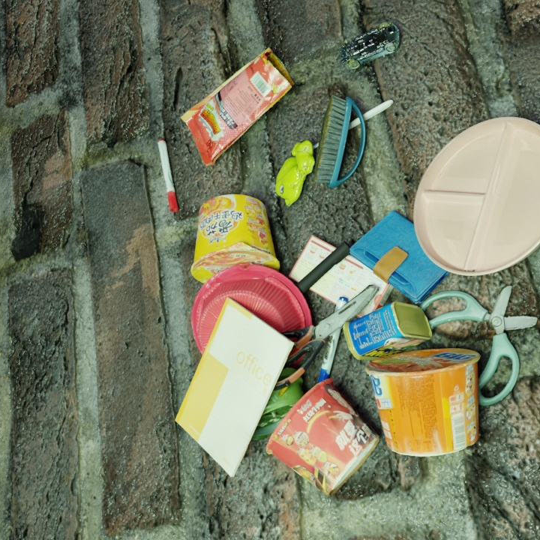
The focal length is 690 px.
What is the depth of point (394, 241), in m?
0.99
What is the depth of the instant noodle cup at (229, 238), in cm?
109.4
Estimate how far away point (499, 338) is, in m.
0.95
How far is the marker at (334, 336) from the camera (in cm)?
102.9
